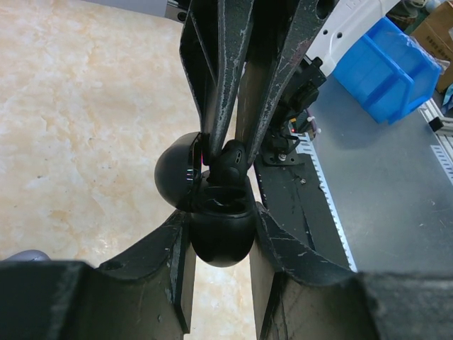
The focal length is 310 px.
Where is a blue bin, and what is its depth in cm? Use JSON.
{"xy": [386, 71], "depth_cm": 61.0}
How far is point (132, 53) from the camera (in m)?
0.539
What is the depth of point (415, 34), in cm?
281.0
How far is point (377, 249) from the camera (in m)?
0.492
